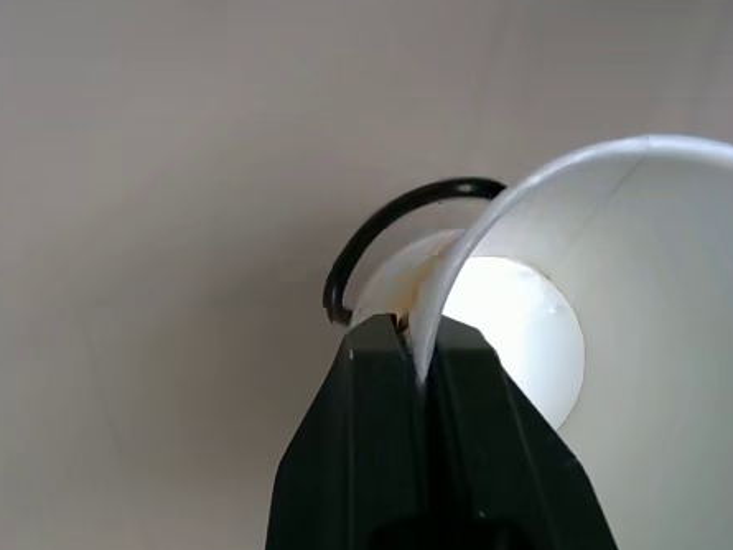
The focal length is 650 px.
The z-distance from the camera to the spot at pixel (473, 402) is 7 cm.
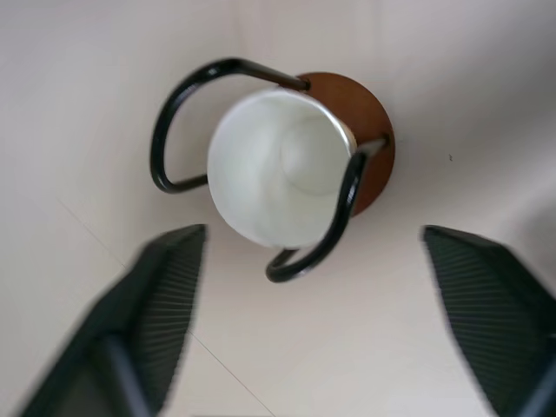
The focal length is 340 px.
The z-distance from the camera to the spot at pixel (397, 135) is 22 cm.
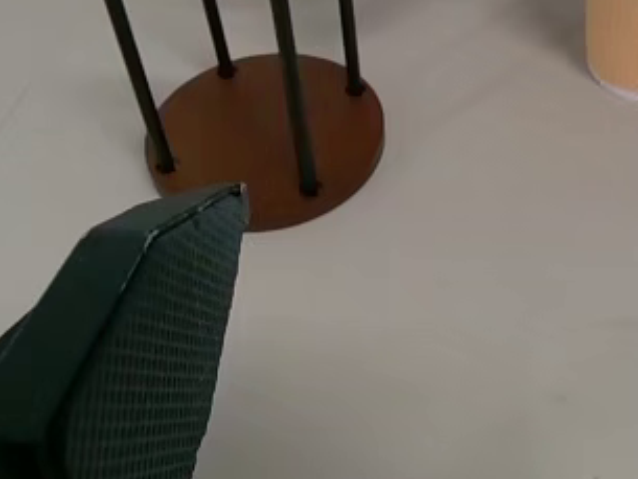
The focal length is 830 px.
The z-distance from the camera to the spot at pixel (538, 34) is 38 cm.
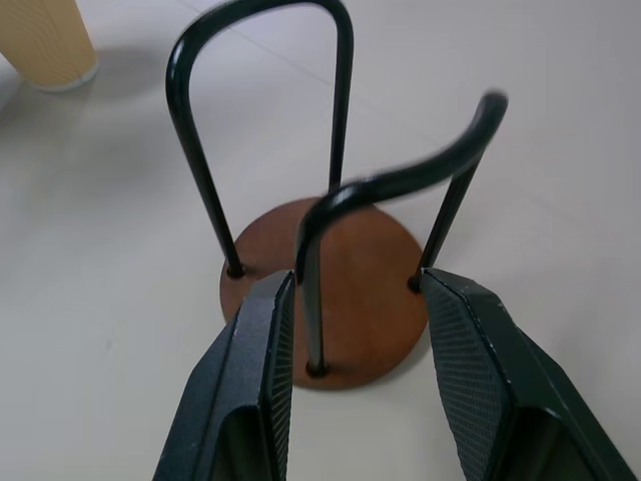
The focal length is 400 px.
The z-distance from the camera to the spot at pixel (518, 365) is 6 cm.
